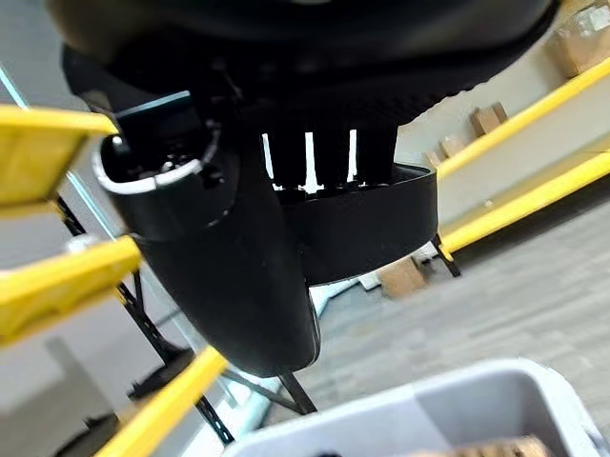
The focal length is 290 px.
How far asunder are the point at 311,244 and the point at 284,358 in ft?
0.124

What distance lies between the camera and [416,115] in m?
0.079

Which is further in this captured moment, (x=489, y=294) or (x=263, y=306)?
(x=489, y=294)

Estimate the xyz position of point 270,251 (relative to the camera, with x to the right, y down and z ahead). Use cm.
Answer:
(-0.9, 0.4, 7.6)

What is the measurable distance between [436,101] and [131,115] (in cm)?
6.7

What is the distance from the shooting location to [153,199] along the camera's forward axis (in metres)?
0.064

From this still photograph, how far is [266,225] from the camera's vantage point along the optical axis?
74 millimetres

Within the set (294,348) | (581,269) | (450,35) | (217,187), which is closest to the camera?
(450,35)

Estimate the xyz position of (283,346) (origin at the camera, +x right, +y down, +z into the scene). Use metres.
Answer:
(-0.006, 0.034, 0.089)

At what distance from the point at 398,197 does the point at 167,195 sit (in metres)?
0.065

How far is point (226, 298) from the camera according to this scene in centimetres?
7.9

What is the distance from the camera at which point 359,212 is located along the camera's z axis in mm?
89

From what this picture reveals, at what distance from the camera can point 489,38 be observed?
0.044 metres

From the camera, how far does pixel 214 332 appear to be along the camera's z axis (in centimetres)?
8.6

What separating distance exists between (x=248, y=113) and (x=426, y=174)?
0.210 feet

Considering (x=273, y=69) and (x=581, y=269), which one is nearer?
(x=273, y=69)

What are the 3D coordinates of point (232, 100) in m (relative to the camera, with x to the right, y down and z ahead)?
(-0.015, -0.028, 0.059)

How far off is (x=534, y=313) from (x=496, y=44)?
129.2 cm

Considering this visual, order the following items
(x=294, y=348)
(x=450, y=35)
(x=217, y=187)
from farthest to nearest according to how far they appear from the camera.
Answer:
(x=294, y=348) > (x=217, y=187) > (x=450, y=35)

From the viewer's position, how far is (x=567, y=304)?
0.972 metres

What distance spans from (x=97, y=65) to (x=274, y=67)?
30mm

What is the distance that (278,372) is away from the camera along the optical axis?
0.311 ft
